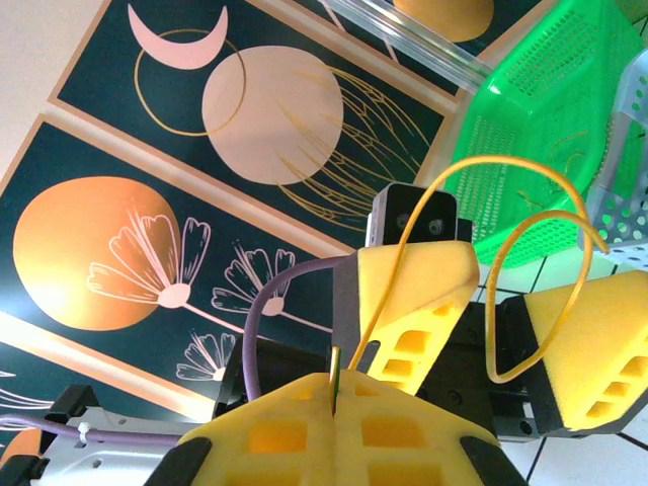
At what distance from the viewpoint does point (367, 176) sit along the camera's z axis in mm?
747

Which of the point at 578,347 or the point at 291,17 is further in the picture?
the point at 291,17

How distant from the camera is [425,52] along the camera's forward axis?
0.742m

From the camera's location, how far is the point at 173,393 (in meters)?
0.689

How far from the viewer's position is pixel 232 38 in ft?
2.306

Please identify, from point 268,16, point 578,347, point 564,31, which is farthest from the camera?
point 268,16

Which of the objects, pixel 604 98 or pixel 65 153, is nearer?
pixel 604 98

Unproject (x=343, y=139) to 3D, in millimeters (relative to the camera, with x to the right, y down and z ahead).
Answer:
(37, -200, 739)

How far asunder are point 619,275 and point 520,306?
0.170 feet

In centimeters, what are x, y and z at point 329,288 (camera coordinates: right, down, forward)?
(1.1, 7.5, 73.4)

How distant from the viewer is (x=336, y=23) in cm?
73.2

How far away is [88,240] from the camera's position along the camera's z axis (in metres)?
0.663

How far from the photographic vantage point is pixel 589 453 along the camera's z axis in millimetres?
330

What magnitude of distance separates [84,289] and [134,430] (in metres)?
0.448

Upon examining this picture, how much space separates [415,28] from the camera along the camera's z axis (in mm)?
724

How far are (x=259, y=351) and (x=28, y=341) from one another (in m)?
0.613

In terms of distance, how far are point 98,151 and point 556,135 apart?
28.37 inches

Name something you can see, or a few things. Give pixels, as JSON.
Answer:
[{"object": "thin yellow-green cable", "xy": [476, 162]}]
